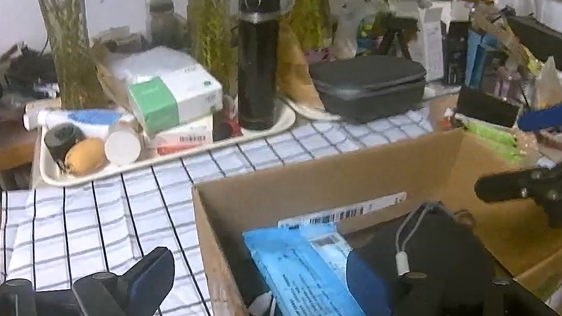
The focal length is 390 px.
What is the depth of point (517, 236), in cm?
29.1
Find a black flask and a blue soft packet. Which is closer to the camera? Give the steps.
Black flask: at (258, 56), depth ≈ 59.4 cm
Blue soft packet: at (306, 284), depth ≈ 25.5 cm
Compare the depths: 25.5 < 59.4
Answer: blue soft packet
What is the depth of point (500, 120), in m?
0.649
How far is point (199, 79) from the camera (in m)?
0.615
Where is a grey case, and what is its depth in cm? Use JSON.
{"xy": [370, 87], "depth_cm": 63.5}
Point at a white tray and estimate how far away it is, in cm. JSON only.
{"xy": [53, 177], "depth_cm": 53.6}
